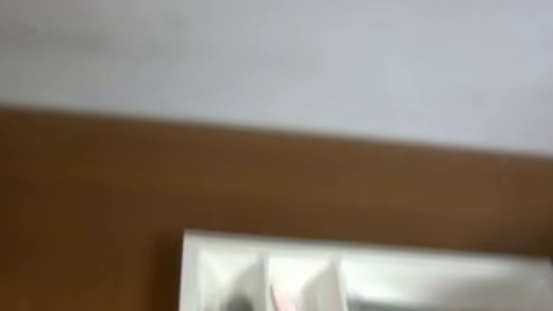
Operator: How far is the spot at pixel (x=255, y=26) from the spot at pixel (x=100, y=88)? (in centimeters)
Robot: 25.0 cm
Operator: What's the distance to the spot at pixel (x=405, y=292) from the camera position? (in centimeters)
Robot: 64.7 cm
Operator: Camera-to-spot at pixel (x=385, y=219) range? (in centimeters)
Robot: 74.7 cm
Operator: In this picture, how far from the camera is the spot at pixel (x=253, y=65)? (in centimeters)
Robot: 77.0 cm
